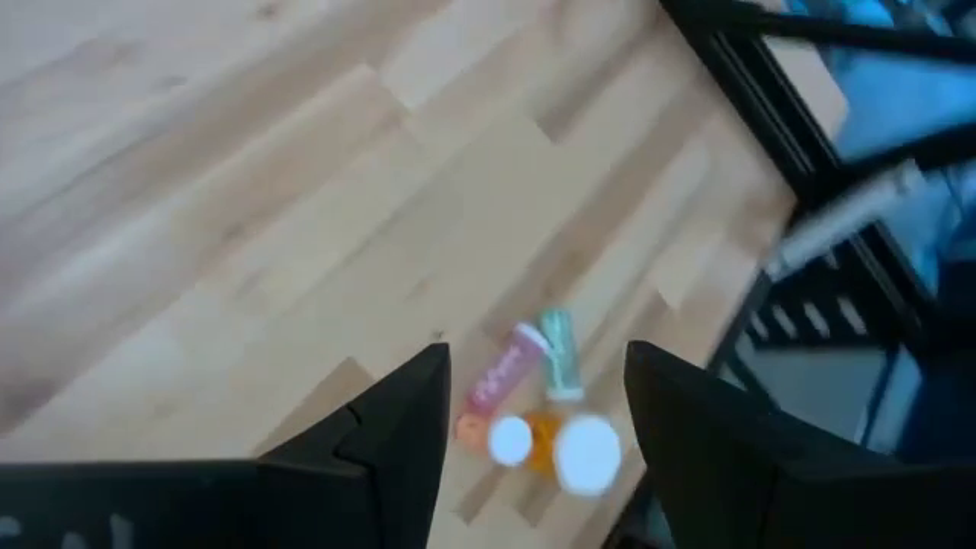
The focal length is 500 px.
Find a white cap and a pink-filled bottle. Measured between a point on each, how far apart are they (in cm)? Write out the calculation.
White cap: pixel (587, 456), depth ≈ 28.8 cm
Pink-filled bottle: pixel (526, 349), depth ≈ 33.6 cm
Gap in the image plane ≈ 6.5 cm
Depth gap = 33.6 − 28.8 = 4.8 cm
Distance = √(gap in the image plane² + depth gap²) = √(6.5² + 4.8²) = 8.1 cm
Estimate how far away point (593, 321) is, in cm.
38.7
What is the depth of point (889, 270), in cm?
55.6
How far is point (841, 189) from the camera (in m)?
0.50
